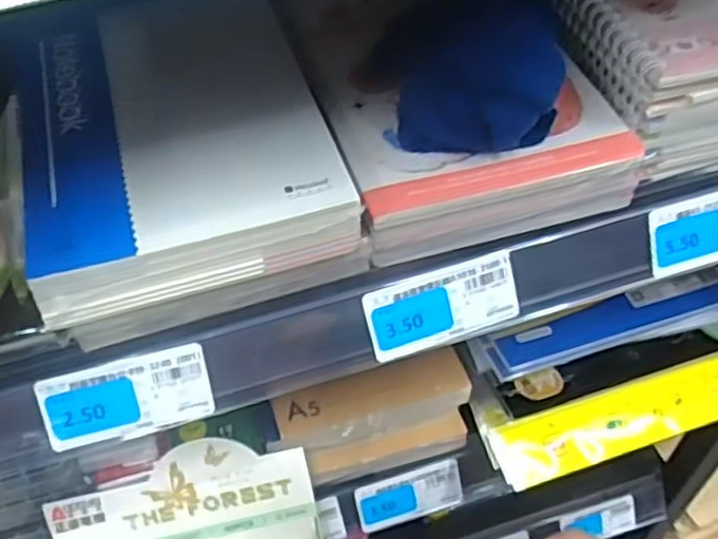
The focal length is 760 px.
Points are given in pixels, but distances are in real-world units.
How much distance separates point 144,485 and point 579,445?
0.29 m

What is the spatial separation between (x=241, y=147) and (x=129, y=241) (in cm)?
7.3

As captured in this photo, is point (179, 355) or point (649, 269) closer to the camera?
point (179, 355)

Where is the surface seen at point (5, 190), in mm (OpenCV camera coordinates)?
(-168, -38, 349)

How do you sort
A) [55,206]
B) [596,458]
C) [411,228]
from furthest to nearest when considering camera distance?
[596,458] > [411,228] > [55,206]

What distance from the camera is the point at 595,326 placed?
22.46 inches

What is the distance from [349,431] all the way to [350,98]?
220 mm

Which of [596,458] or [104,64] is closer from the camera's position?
[104,64]

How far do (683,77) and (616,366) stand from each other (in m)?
0.27

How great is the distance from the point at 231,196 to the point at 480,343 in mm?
282

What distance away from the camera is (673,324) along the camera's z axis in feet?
1.91

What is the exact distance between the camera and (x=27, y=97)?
0.39 meters

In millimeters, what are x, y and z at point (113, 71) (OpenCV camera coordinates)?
(-130, -105, 393)

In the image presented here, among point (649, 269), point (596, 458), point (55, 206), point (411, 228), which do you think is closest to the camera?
point (55, 206)

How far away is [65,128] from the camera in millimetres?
368

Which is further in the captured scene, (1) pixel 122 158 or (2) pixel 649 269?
(2) pixel 649 269

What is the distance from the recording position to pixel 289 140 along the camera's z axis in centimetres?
35.6

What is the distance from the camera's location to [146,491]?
1.462 feet

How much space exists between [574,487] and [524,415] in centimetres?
26.1

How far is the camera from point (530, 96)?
352 mm

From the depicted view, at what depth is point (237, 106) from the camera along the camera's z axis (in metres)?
0.37

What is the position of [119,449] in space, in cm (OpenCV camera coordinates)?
(-14.7, 11.0, 45.1)

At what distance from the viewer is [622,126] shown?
1.271ft
